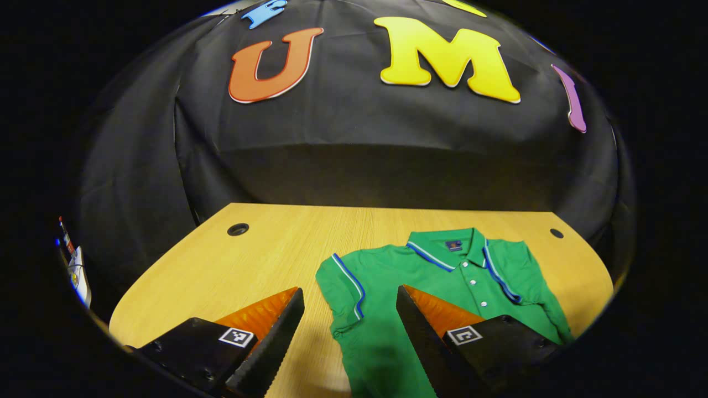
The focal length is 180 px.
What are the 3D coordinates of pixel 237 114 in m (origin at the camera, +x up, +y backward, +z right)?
(0.242, -0.316, -0.283)

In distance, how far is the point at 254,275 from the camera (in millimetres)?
217

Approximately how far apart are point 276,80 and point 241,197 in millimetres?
367

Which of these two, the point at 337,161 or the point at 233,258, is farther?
the point at 337,161

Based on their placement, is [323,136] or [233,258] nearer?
[233,258]

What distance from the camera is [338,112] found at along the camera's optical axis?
314mm

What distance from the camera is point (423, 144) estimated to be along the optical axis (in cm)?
33.0

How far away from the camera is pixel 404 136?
32.6 cm

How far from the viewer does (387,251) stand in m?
0.28

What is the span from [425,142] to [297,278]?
0.37 metres

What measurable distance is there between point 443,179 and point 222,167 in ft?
1.90

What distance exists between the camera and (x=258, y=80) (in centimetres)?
27.4

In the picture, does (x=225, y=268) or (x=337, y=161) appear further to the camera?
(x=337, y=161)

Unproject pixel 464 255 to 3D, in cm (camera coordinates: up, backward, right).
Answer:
(-10.5, -24.7, 19.3)

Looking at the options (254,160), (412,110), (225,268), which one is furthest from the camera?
(254,160)

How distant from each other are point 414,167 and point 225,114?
19.27 inches

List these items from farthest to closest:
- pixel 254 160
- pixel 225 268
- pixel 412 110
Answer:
pixel 254 160 → pixel 412 110 → pixel 225 268

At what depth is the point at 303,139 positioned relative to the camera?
346 millimetres

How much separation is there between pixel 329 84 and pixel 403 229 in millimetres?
368

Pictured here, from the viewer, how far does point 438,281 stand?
20.9cm

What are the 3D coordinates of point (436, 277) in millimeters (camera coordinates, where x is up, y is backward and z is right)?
(-126, -218, 123)

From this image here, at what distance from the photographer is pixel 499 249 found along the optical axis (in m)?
0.23

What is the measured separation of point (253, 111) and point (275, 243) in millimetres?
339
